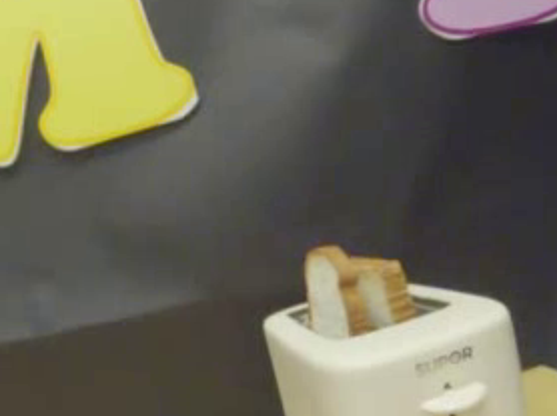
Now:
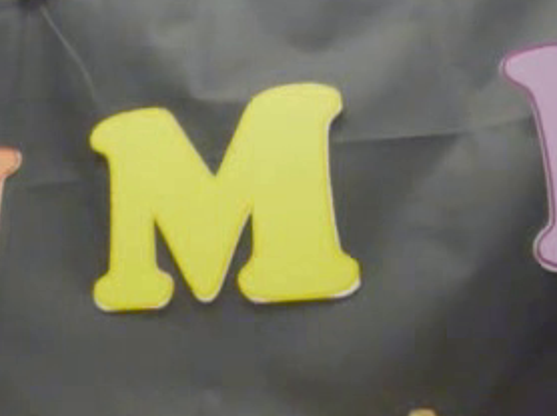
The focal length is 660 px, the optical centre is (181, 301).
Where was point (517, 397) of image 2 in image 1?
[442, 211]
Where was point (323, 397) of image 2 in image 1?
[184, 257]
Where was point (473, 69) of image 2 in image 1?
out of view
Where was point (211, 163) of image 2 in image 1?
out of view
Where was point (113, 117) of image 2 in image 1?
out of view
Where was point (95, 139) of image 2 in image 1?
out of view
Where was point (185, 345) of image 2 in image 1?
out of view
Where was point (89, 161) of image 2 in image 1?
out of view
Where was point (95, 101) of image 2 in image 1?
out of view
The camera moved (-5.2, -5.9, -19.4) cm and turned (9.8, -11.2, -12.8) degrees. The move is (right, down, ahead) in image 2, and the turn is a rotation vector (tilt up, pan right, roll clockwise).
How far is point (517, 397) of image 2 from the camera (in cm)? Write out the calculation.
Match in image 1: (442, 211)
Lens distortion: too large to triangulate
Depth by eye ~ 67.6 cm
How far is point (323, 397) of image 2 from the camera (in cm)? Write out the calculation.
Match in image 1: (184, 257)
Lens distortion: too large to triangulate
Depth by eye ~ 75.5 cm
